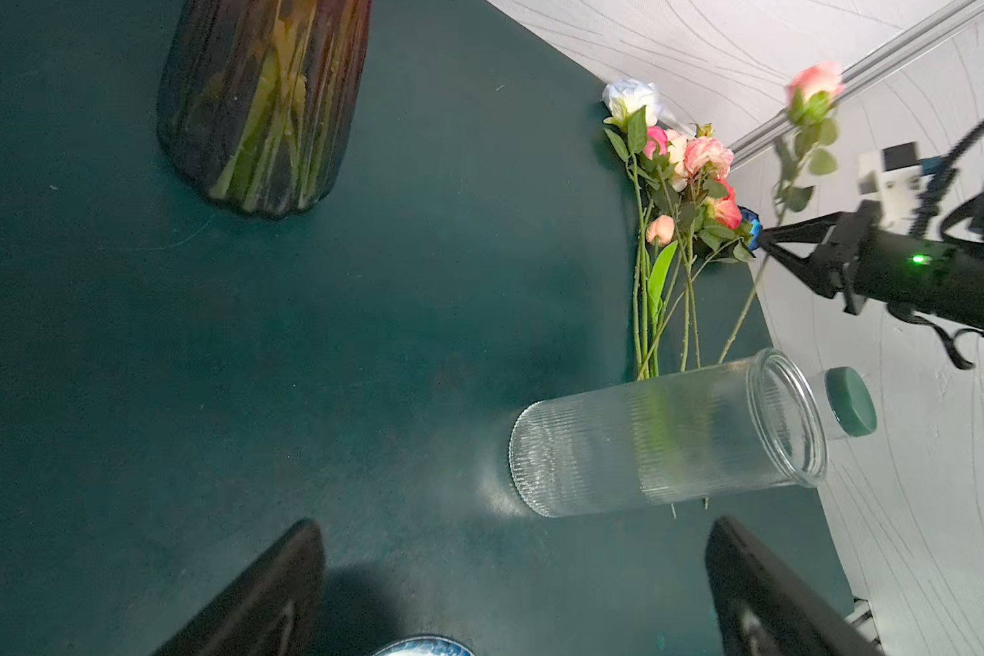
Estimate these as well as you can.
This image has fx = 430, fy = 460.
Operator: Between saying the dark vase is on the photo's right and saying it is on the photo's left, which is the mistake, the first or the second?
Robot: the first
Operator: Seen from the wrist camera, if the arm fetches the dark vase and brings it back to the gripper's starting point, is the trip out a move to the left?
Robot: yes
